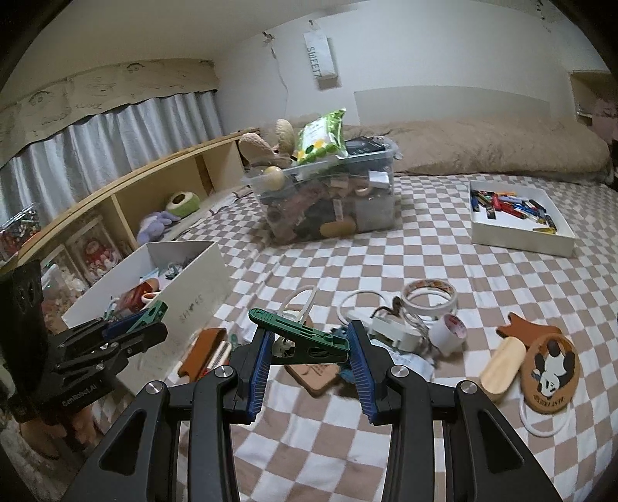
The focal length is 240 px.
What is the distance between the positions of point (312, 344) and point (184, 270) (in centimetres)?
32.3

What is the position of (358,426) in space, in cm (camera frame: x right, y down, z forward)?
(5.0, 16.9, 20.8)

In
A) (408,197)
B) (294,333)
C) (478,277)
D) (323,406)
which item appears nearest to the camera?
(294,333)

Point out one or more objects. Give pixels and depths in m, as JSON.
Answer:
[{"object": "checkered bedspread", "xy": [386, 267], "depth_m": 0.436}]

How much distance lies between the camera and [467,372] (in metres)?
0.217

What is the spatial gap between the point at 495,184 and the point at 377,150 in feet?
1.418

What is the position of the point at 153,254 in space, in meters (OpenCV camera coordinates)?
(-0.408, -0.031, 0.522)

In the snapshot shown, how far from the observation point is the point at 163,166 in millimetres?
703

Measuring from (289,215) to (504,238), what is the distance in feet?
1.662

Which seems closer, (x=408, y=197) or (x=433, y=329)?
(x=433, y=329)

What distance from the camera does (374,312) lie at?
0.329m

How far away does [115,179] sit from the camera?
0.738m

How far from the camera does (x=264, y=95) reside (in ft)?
3.757

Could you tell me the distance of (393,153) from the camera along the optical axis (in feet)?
1.460

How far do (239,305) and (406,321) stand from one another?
0.301m

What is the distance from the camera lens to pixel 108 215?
1.897 feet

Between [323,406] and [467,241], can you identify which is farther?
[467,241]

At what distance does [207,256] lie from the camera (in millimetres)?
406
